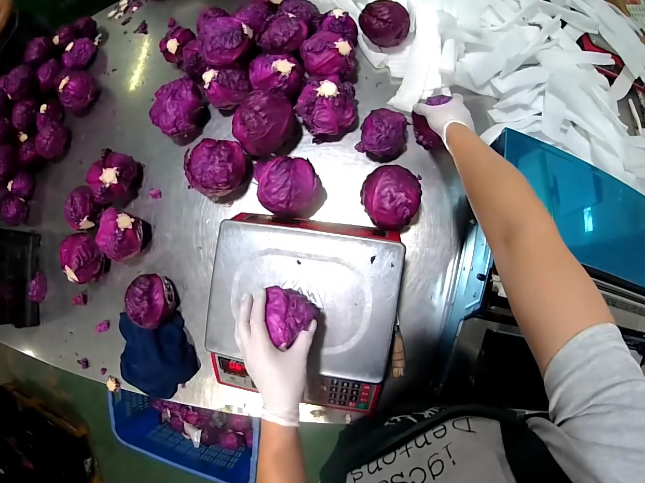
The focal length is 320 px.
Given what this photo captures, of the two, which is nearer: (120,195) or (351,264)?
(351,264)

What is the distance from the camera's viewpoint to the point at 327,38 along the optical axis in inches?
20.50

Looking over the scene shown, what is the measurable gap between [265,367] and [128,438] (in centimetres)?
96.3

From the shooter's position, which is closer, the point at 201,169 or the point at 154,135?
the point at 201,169

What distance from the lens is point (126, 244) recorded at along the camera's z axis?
55.4 cm

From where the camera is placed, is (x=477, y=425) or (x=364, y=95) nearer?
(x=477, y=425)

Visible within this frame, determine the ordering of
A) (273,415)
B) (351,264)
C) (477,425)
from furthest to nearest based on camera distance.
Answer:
1. (351,264)
2. (273,415)
3. (477,425)

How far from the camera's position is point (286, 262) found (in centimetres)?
48.6

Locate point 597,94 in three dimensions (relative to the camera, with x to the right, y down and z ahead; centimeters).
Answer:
(64.5, -36.7, 47.8)

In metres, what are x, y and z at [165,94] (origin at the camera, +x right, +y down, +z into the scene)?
(-0.312, -0.303, 0.538)

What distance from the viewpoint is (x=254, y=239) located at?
1.625 ft

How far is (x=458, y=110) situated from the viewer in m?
0.461

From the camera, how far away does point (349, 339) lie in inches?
18.11

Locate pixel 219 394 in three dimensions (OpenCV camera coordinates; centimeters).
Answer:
(-21.4, 31.5, 58.1)

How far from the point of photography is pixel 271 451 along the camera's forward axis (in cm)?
34.4

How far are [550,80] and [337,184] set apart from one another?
53.2 cm

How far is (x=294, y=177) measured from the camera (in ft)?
1.666

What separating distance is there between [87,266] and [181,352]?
288 millimetres

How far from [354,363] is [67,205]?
695 millimetres

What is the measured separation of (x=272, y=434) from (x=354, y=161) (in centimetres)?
48.6

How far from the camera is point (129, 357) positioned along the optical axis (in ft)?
1.913

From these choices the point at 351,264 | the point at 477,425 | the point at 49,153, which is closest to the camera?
the point at 477,425

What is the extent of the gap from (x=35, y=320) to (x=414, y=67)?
3.935ft
